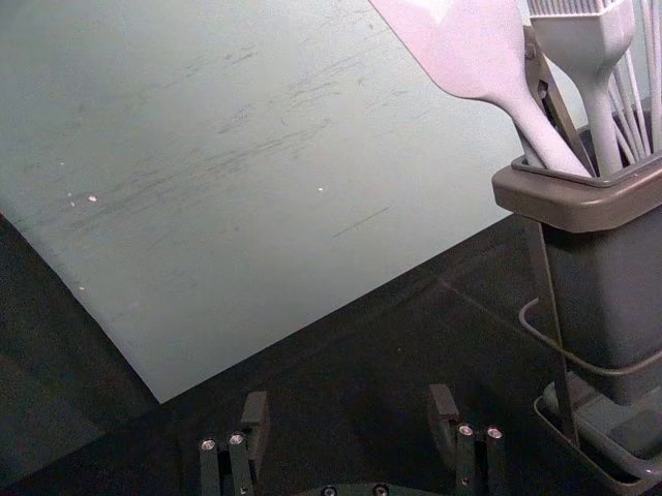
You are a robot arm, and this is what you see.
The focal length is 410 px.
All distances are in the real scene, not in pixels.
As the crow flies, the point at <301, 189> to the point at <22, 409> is 511 mm.
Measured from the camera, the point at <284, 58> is 634 mm away.
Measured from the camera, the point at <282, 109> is 655 mm away.
